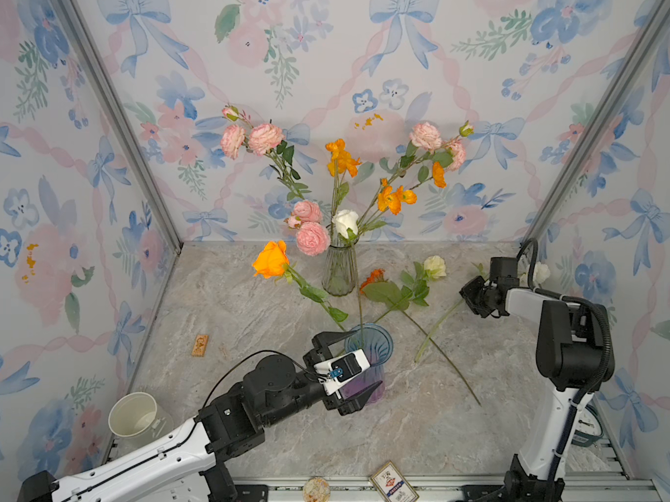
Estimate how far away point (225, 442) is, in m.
0.501
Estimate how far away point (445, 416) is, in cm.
87.9
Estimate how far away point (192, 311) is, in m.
1.064
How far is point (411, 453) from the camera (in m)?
0.828
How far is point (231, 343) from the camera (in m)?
1.001
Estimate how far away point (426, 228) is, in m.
1.235
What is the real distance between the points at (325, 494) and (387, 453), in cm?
16.1
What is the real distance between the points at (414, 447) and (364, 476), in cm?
13.0
